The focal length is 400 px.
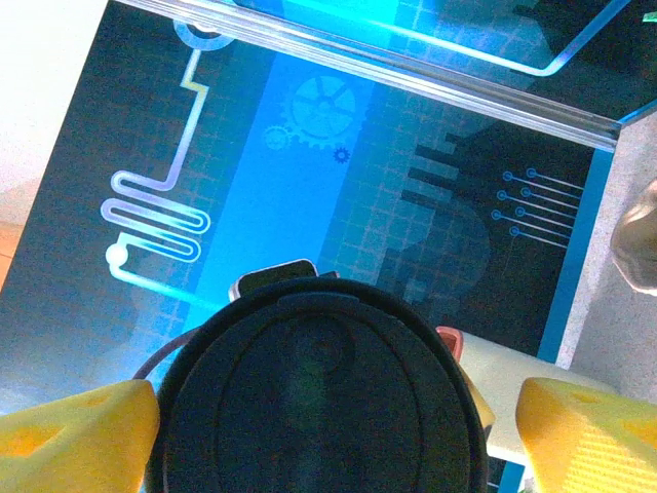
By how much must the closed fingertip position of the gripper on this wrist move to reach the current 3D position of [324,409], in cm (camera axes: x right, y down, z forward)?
(-0.3, 0.3, 0.2)

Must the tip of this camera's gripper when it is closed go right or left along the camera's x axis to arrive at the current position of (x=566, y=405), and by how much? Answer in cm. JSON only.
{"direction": "right", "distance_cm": 4.3}

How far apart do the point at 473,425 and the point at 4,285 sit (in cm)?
88.3

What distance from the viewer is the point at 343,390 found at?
0.315 feet

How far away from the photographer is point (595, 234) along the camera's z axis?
0.618 meters

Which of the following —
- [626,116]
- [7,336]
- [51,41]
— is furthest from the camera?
[51,41]

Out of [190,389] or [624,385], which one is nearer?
[190,389]

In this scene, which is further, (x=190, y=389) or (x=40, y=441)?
(x=190, y=389)

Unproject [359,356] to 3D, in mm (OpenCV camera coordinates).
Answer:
(7, 26, 99)

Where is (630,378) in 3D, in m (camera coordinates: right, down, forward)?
(0.349, 0.148, 0.462)

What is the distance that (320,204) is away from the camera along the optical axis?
72.5 centimetres

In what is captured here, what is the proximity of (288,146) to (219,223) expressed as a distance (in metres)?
0.189

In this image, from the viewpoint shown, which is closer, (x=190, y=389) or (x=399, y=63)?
(x=190, y=389)

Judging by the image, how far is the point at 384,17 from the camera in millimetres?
631

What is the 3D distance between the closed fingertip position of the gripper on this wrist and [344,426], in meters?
0.007

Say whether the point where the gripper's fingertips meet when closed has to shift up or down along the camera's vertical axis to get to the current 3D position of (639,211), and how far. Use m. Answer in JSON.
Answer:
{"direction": "up", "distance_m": 0.074}

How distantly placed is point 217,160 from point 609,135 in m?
0.691

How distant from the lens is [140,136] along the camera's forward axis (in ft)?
2.422

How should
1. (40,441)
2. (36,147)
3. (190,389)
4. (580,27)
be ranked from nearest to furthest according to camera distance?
(40,441) → (190,389) → (580,27) → (36,147)

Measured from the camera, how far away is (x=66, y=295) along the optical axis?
718mm

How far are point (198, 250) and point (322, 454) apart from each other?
2.209 feet

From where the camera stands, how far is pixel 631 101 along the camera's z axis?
0.623m

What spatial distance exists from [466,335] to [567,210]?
0.392 metres

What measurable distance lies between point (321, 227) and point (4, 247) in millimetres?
1710

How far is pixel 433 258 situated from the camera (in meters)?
0.711

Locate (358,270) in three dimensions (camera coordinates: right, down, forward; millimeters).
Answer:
(51, 35, 713)

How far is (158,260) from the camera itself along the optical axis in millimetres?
721
